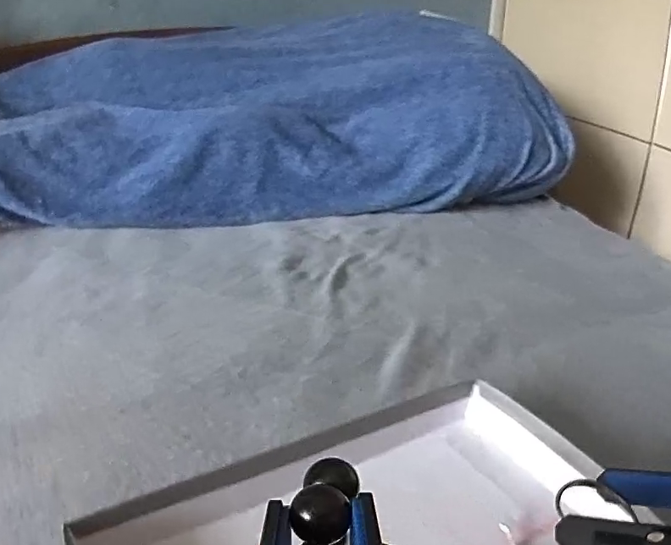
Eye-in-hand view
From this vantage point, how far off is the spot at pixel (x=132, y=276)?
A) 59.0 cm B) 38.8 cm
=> A
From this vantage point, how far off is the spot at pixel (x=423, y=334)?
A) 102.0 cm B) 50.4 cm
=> B
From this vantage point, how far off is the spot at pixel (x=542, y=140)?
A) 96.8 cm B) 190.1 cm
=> A
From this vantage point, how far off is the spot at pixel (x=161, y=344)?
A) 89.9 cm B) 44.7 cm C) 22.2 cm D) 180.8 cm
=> B
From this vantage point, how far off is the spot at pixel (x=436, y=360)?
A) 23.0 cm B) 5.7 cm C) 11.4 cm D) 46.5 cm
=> D
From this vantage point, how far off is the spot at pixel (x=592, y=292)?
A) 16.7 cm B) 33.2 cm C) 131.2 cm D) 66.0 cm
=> D
